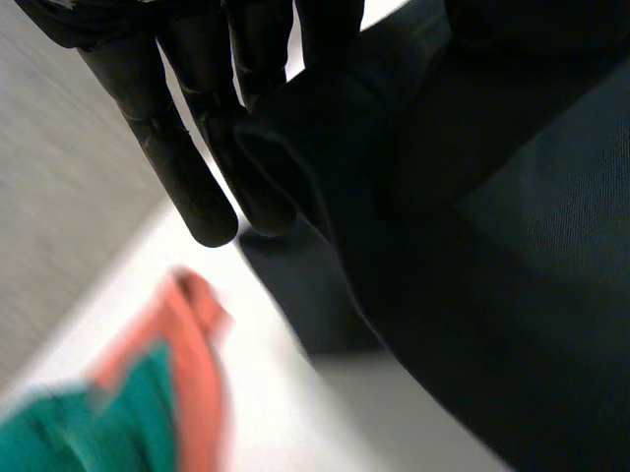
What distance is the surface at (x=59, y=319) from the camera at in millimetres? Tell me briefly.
Roughly 592 millimeters from the viewpoint.
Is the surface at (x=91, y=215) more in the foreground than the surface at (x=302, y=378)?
No
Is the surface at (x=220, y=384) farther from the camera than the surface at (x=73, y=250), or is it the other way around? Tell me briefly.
It would be the surface at (x=73, y=250).
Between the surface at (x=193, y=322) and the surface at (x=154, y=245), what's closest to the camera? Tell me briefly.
The surface at (x=193, y=322) is in front.
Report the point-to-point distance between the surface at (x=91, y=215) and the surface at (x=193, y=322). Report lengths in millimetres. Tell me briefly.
Around 387 millimeters, point to point.
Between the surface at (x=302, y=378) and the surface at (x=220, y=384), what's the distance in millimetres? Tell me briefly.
approx 68 millimeters
